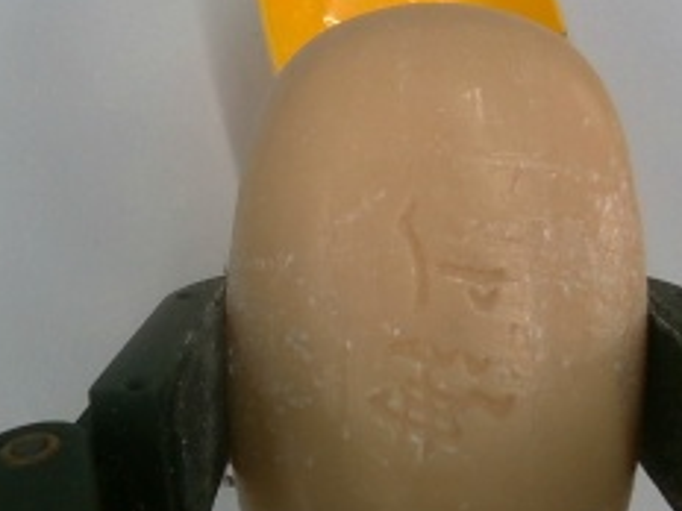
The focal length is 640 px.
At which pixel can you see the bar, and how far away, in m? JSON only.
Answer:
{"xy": [436, 321], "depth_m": 0.073}

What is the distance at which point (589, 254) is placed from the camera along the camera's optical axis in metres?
0.076

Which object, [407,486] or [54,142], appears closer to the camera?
[407,486]

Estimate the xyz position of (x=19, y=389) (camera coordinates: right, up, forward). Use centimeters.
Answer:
(-9.4, -3.9, 19.0)

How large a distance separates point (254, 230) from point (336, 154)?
0.047 ft

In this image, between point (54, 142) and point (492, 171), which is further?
point (54, 142)

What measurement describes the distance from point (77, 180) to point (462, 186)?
159mm

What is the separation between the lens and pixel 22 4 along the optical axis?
21.0cm

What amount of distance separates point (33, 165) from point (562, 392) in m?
0.180

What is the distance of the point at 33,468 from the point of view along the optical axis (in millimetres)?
62

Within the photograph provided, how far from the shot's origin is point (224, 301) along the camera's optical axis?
89 millimetres

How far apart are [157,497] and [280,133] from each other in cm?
4.6

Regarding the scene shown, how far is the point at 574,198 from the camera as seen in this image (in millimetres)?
77

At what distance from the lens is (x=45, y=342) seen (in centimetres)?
19.3

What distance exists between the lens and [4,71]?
0.206m

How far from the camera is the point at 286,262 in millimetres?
78

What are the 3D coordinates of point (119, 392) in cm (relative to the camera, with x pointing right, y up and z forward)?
(-2.2, -1.4, 6.6)
